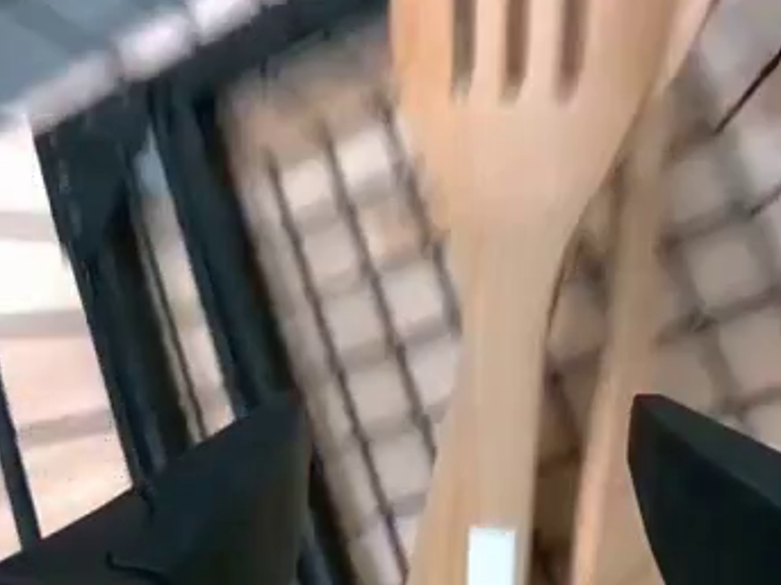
Question: left/right + up/down from the tool axis to the wooden fork seen at (x=499, y=237)
Answer in centimetres.
Answer: 1.2 cm to the right, then 1.4 cm up

Question: What's the along-axis gap between the gripper tips and the wooden fork seen at (x=499, y=237)? Answer in centimetres.
Answer: around 6.6 cm

